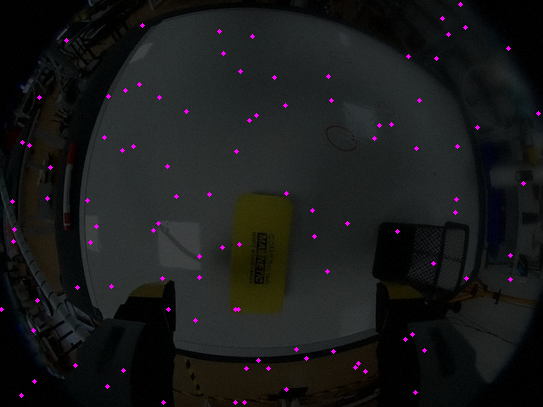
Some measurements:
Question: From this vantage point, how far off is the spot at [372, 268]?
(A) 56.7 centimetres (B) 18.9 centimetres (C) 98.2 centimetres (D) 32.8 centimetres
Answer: (B) 18.9 centimetres

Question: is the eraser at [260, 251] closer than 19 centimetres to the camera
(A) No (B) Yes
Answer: (B) Yes

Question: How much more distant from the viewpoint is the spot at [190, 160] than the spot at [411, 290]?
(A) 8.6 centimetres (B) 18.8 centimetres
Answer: (A) 8.6 centimetres

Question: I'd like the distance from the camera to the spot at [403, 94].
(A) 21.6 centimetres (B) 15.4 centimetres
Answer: (A) 21.6 centimetres

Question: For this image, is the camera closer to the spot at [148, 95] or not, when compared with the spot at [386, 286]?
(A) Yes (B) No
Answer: (B) No

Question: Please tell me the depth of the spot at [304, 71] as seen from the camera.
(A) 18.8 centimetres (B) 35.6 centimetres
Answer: (A) 18.8 centimetres

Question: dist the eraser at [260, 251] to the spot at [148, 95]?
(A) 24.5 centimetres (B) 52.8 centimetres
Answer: (A) 24.5 centimetres

